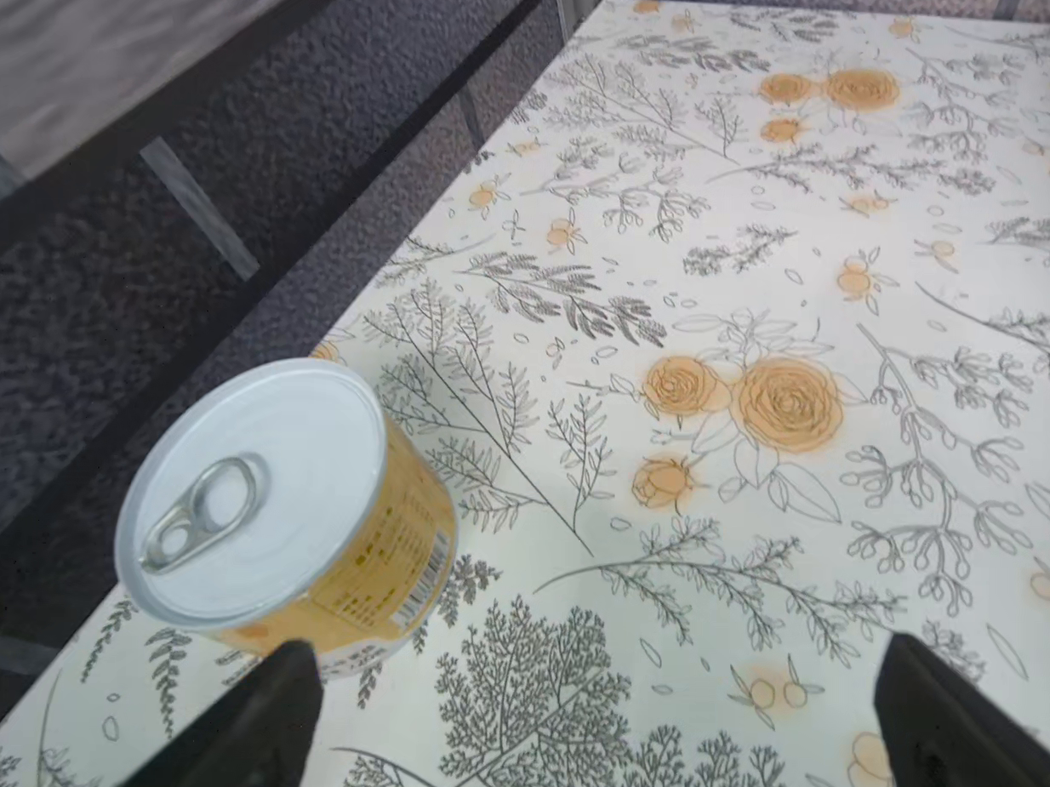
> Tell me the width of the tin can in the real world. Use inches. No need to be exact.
Looks like 4 inches.
